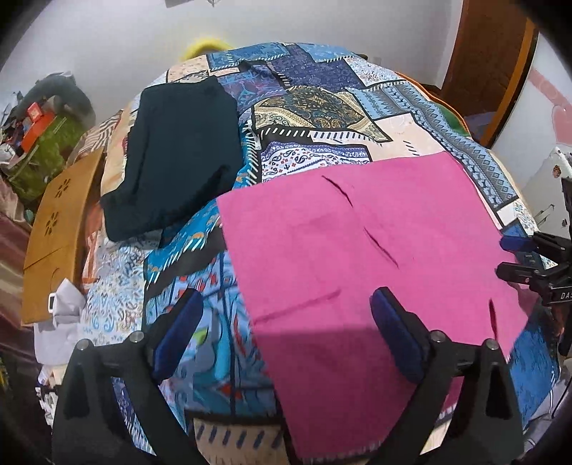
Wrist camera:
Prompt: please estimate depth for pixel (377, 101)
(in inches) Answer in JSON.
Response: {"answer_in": 16.0}

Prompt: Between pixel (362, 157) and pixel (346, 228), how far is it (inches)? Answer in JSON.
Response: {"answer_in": 7.5}

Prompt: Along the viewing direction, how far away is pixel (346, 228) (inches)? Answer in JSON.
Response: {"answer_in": 5.8}

